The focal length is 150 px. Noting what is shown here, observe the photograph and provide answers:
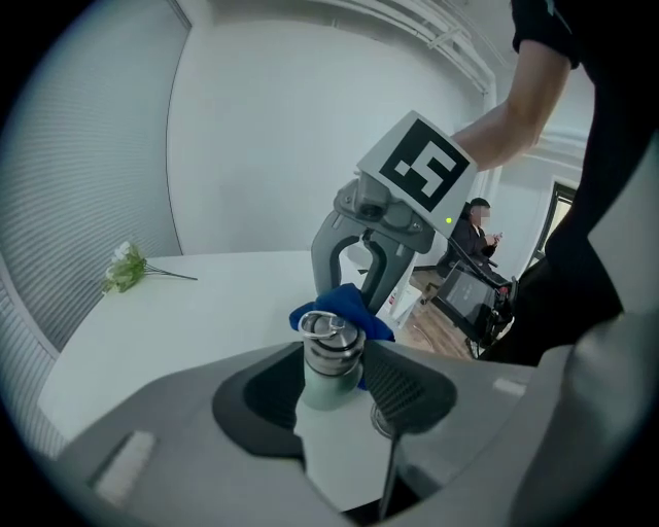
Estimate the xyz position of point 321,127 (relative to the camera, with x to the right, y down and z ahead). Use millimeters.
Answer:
(-74, -1069, 958)

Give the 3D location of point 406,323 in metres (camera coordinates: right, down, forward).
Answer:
(0.732, 0.572, 1.379)

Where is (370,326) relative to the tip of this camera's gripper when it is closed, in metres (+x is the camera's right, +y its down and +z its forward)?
(0.027, 0.003, 0.024)

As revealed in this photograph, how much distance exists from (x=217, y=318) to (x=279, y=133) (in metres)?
1.240

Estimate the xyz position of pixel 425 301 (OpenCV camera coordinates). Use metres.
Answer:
(1.123, 0.425, 1.657)

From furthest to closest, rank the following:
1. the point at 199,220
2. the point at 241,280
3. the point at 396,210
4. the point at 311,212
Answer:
1. the point at 311,212
2. the point at 199,220
3. the point at 241,280
4. the point at 396,210

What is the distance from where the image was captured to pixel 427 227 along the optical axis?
13.2 centimetres

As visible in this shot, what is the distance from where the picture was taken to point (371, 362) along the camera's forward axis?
88mm

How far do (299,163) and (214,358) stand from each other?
126.3 cm

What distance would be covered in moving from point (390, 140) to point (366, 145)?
1.436 meters

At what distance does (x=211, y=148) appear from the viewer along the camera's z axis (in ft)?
2.428

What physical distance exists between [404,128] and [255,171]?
1198 mm

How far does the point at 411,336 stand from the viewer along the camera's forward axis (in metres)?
1.260

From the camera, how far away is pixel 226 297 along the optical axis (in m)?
0.301

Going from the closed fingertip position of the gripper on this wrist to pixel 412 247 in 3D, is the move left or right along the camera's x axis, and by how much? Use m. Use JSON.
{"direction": "right", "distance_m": 0.070}

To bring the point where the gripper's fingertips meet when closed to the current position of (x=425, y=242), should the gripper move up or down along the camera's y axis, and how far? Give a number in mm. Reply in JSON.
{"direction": "up", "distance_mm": 76}

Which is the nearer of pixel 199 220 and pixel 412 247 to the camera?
pixel 412 247

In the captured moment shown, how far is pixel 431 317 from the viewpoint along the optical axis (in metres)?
1.476

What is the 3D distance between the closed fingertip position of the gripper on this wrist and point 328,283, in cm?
5.7

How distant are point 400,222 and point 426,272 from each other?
2.578m

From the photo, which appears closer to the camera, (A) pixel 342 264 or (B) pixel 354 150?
(A) pixel 342 264

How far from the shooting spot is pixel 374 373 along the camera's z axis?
0.270ft

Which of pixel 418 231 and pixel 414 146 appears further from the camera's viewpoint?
pixel 418 231

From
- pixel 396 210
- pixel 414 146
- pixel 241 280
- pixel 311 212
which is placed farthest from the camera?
pixel 311 212

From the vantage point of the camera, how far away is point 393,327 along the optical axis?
29.8cm

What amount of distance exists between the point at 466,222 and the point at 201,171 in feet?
7.087

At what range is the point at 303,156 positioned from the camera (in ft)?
3.379
